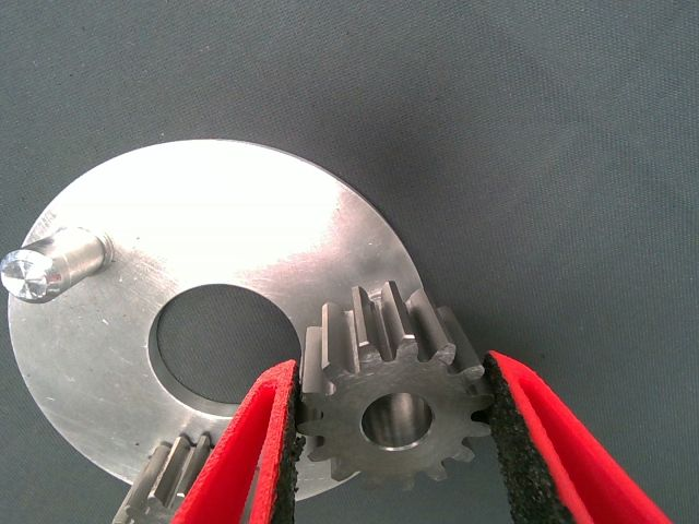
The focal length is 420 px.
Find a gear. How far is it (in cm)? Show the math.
Location: (393, 409)
Edges: (302, 380), (488, 389)
Size in pixels = √((488 - 302)² + (389 - 380)²) = 186 px
Physical size ≈ 3.8 cm
Depth = focal length · physical size / size in pixels = 420 · 3.8 / 186 = 8.6 cm
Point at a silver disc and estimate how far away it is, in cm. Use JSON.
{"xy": [218, 251], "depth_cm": 12.7}
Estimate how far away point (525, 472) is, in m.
0.072
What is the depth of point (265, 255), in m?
0.128
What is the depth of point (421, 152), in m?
0.125
